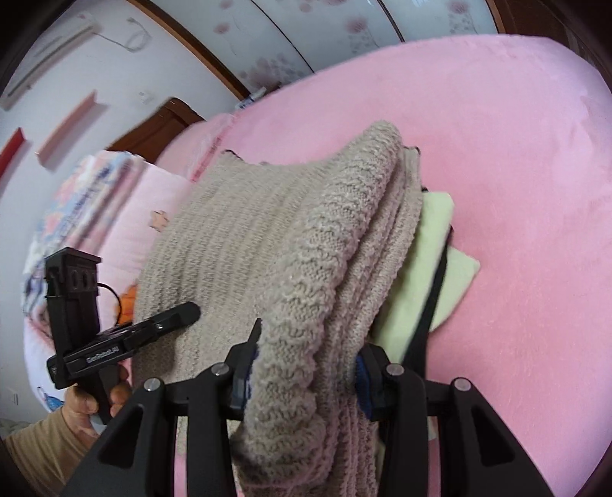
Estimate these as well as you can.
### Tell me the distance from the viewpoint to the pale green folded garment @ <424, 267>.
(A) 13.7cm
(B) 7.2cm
(A) 13.7cm

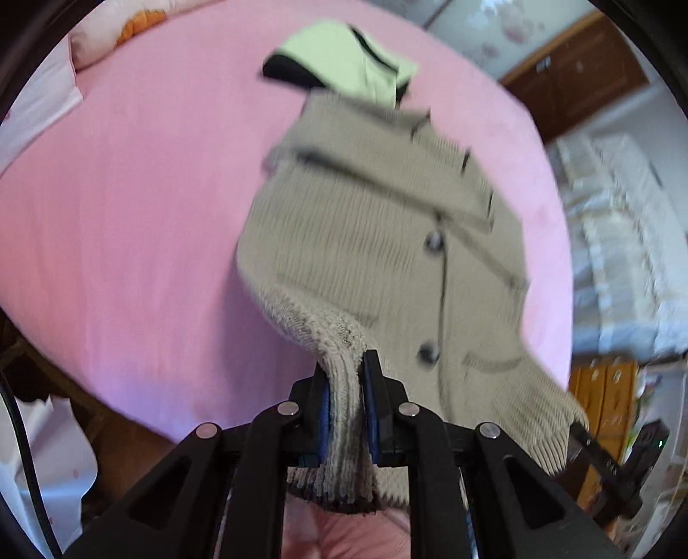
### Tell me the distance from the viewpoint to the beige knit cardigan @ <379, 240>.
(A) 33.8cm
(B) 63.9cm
(A) 33.8cm

